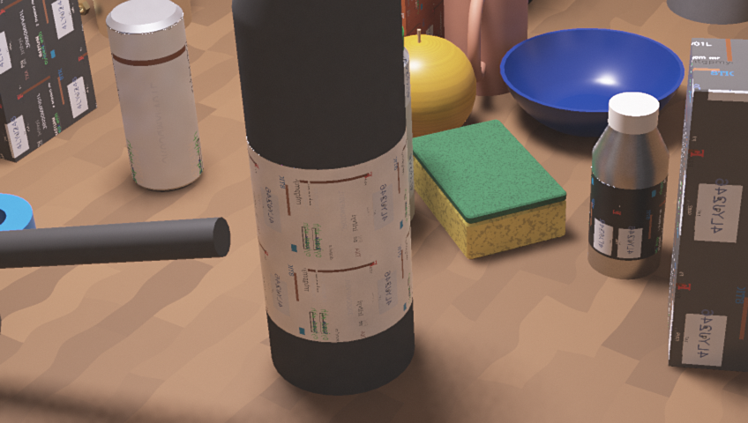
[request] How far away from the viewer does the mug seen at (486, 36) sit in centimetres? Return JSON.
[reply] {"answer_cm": 106.3}
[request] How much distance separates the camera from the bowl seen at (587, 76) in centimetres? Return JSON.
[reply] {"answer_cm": 108.8}
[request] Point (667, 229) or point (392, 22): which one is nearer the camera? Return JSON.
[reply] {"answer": "point (392, 22)"}
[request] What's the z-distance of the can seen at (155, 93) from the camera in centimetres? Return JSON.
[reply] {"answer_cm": 94.4}
